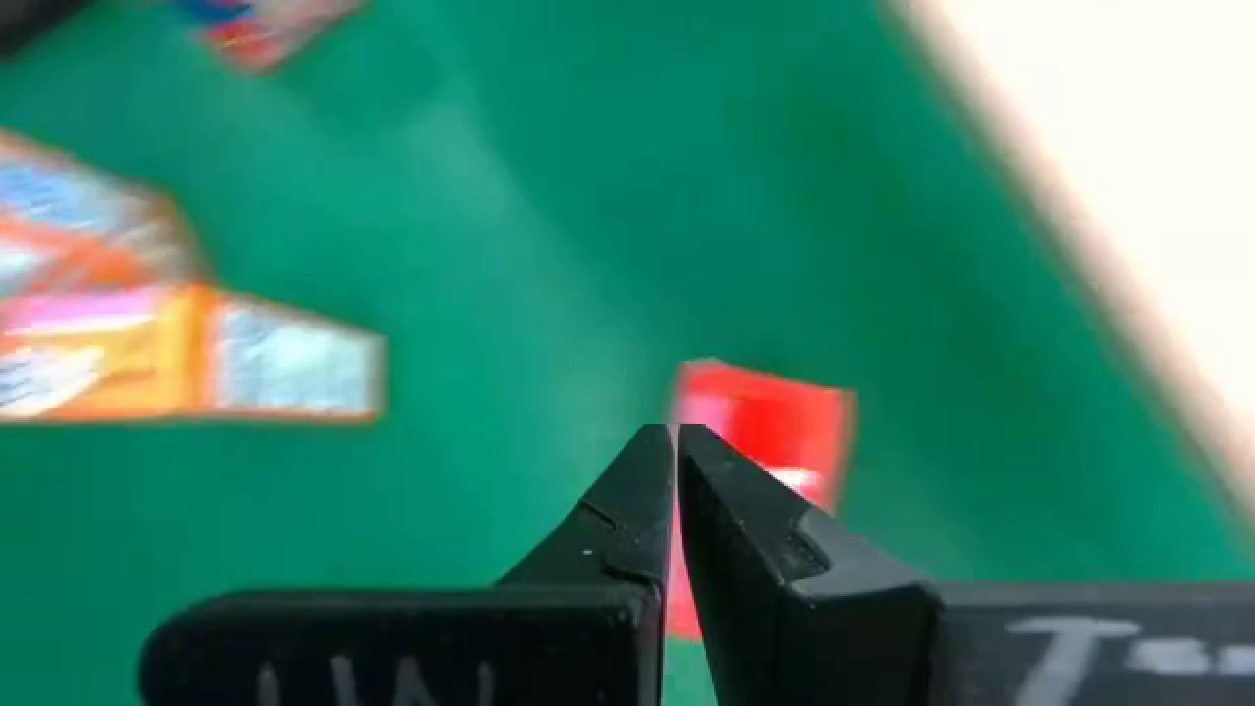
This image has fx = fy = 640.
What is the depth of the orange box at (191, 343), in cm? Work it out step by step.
Real size ≈ 4.3 cm
Edges: (191, 285), (191, 414)
Apparent size = 414 - 285 = 129 px
Distance from the camera = focal length · real size / apparent size = 640 · 4.3 / 129 = 21.3 cm
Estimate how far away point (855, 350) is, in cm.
28.4
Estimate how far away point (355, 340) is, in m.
0.31
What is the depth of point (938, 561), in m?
0.27
